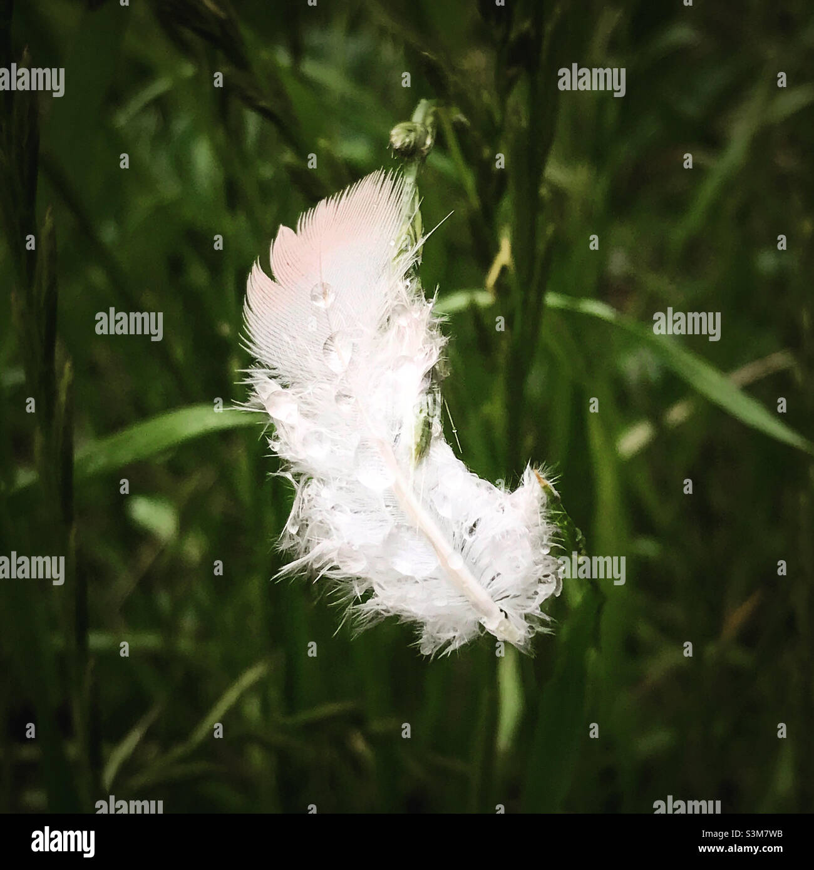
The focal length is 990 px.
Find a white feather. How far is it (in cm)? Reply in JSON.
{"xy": [370, 435], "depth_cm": 9.0}
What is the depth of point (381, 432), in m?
0.090
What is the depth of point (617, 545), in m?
0.112
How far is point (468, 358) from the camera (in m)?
0.116
